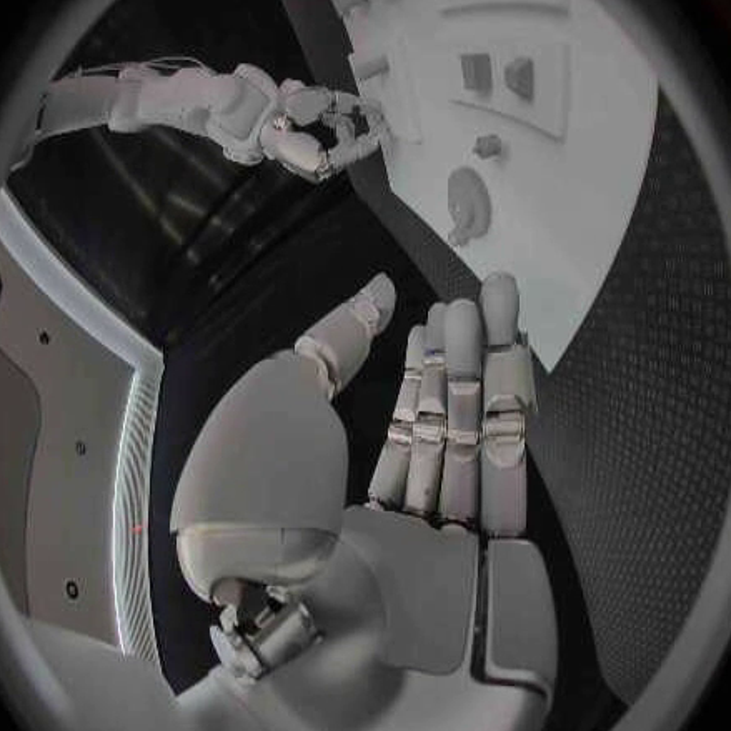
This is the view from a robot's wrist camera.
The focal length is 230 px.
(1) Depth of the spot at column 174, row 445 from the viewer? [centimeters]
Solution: Approximately 100.6 centimeters.
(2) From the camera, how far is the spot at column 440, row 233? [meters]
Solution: Approximately 0.291 meters.
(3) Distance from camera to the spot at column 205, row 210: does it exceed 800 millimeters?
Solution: Yes.
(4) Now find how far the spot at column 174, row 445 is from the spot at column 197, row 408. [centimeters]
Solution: Approximately 27.2 centimeters.
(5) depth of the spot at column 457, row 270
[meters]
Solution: Approximately 0.297 meters.
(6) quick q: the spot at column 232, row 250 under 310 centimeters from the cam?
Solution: Yes.
